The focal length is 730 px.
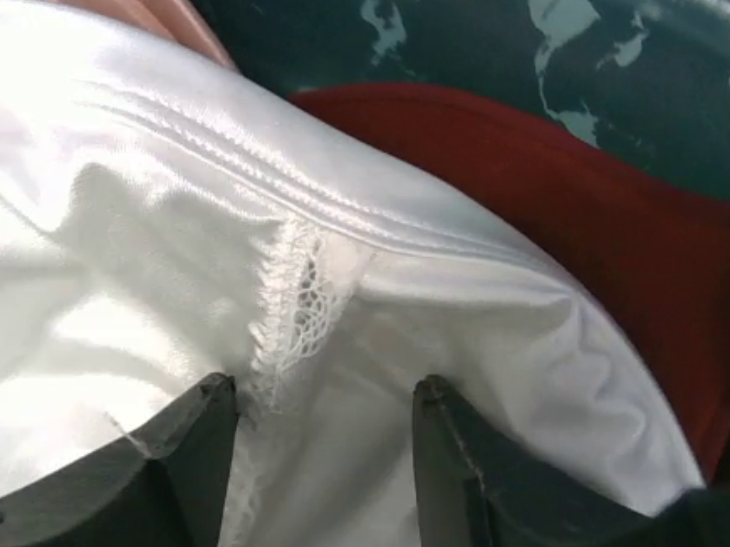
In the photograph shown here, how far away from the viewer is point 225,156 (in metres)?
0.12

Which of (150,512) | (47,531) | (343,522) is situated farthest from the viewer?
(343,522)

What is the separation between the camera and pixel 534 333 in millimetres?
124

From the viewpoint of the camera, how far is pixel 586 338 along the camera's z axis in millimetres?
122

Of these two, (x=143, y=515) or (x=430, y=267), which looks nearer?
(x=143, y=515)

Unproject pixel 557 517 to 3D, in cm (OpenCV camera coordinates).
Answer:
(1.9, 2.5, 7.3)

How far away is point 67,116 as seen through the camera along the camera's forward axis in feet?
0.42

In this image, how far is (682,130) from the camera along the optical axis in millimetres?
173

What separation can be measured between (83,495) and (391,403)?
6.9 cm

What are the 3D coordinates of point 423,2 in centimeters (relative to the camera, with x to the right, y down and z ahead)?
(1.5, -6.8, 18.7)

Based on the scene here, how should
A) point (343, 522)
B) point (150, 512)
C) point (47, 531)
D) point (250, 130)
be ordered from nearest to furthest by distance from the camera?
point (47, 531) < point (150, 512) < point (250, 130) < point (343, 522)

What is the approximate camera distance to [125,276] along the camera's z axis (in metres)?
0.14

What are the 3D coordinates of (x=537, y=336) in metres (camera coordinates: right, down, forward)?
(0.029, 0.011, 0.124)

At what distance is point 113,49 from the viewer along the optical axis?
0.408 ft

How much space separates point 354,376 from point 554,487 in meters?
0.06

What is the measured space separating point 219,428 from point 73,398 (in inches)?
1.44

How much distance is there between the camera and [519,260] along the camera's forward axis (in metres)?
0.12

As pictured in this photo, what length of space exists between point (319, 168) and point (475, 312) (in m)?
0.04

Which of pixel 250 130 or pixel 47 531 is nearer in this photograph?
pixel 47 531

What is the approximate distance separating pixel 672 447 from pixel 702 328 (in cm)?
2.3

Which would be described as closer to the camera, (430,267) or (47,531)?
(47,531)

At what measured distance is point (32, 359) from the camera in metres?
0.15

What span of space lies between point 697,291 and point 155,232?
0.320 ft
